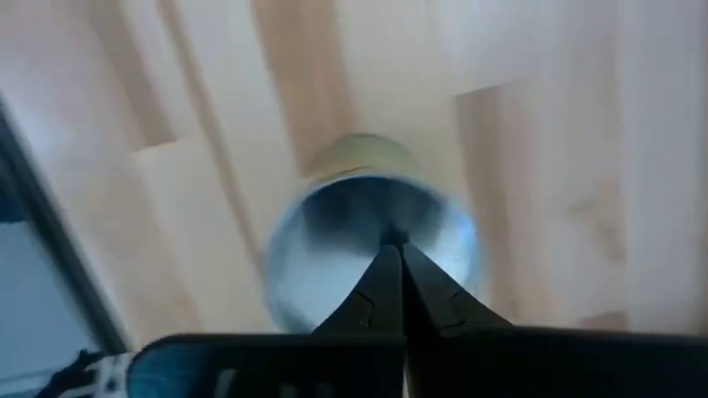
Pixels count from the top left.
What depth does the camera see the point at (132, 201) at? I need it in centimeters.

18.8 centimetres

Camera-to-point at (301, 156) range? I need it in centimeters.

18.3 centimetres

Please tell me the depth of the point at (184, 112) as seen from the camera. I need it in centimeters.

17.7 centimetres

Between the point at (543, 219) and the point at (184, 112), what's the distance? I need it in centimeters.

19.7 centimetres

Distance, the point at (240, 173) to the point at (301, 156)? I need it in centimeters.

3.3 centimetres

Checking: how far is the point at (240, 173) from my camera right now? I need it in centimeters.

18.5 centimetres

